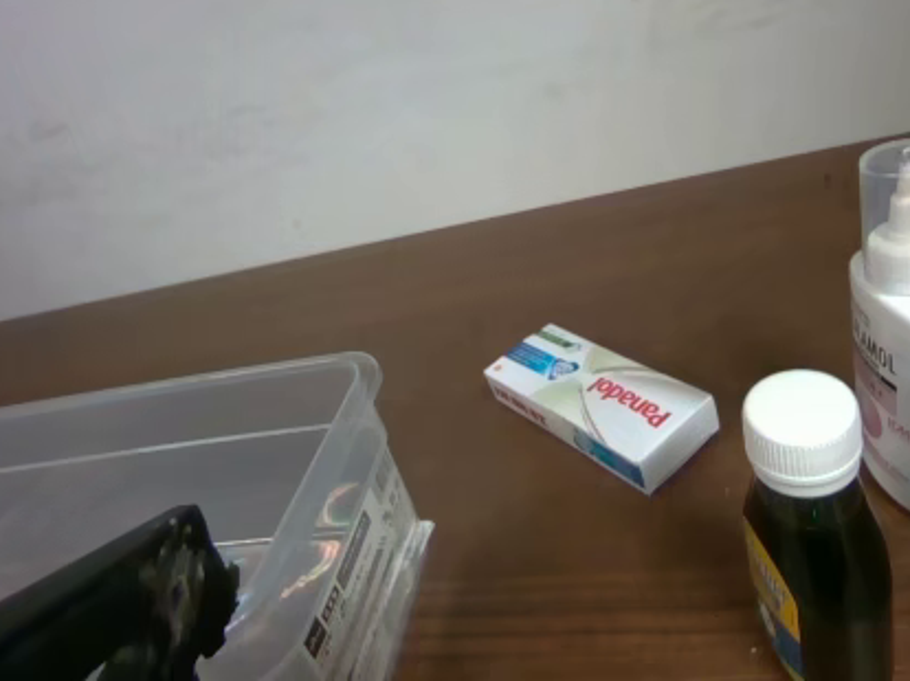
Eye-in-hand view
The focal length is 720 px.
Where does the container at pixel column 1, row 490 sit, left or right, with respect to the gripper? left
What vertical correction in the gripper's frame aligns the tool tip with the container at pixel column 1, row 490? down by 184 millimeters
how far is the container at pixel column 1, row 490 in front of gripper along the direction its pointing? about 220 millimeters
